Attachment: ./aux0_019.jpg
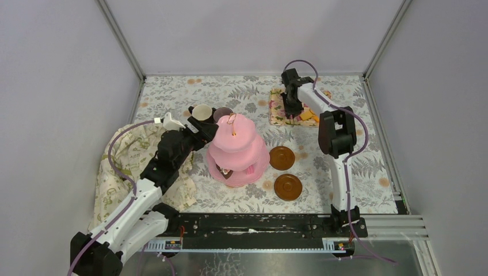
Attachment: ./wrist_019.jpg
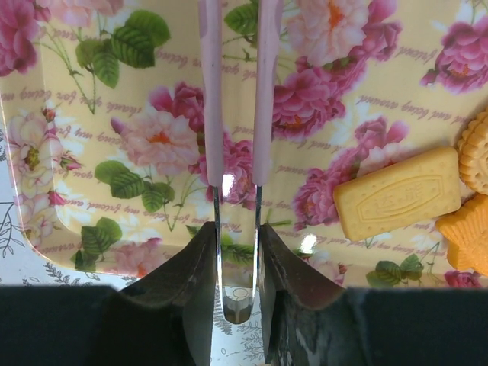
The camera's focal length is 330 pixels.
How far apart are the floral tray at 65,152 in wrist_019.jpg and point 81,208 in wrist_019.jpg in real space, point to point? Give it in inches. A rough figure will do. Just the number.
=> 1
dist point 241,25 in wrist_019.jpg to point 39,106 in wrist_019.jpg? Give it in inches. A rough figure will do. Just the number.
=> 3
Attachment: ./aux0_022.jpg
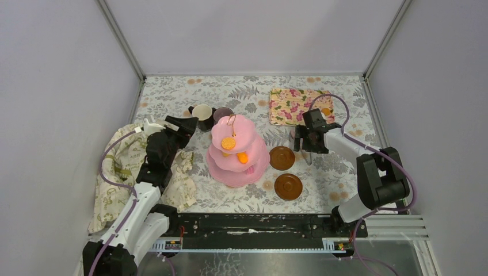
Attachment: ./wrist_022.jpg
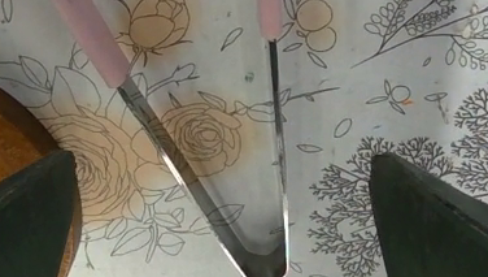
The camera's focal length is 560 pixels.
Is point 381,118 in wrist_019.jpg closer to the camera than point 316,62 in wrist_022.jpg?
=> Yes
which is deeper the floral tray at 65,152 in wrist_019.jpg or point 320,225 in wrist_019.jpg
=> point 320,225 in wrist_019.jpg
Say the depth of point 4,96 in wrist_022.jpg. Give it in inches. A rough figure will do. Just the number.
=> 6
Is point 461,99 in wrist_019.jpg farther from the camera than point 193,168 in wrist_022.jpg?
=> No
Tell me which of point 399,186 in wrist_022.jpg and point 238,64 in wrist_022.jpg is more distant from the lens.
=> point 238,64 in wrist_022.jpg
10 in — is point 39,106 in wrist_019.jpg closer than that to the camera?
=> Yes
